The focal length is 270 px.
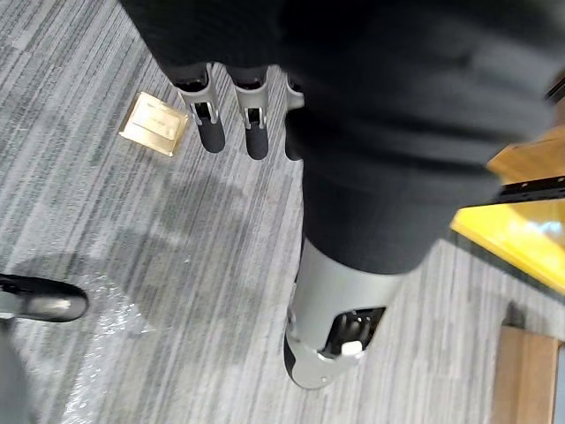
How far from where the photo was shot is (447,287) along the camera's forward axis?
0.993 meters

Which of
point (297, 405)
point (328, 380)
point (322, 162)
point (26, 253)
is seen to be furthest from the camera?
point (297, 405)

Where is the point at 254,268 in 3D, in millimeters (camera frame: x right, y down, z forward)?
(-87, 118, 645)

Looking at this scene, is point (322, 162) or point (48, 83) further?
point (48, 83)

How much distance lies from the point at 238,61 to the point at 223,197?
567 millimetres

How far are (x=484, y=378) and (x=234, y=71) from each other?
56.85 inches

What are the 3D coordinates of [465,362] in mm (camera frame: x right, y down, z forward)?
(669, 544, 1022)

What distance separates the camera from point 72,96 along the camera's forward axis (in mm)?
535

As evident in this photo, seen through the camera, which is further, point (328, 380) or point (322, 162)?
point (328, 380)

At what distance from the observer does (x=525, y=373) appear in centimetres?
97.6

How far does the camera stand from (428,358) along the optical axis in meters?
0.908

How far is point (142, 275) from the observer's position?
549mm

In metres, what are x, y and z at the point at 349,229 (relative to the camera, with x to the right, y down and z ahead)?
(0.018, 0.003, 0.082)

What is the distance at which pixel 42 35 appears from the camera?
0.529m

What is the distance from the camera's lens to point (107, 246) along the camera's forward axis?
1.737ft

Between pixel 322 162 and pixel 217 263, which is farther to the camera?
pixel 217 263

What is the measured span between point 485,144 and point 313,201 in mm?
47

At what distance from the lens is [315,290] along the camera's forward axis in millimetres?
105

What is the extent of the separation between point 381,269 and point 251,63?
0.254 feet

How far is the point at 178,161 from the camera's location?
0.599m

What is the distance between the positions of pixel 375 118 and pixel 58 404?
0.695 metres

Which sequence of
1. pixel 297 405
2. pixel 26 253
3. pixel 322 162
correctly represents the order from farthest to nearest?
pixel 297 405, pixel 26 253, pixel 322 162

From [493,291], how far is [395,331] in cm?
65.5
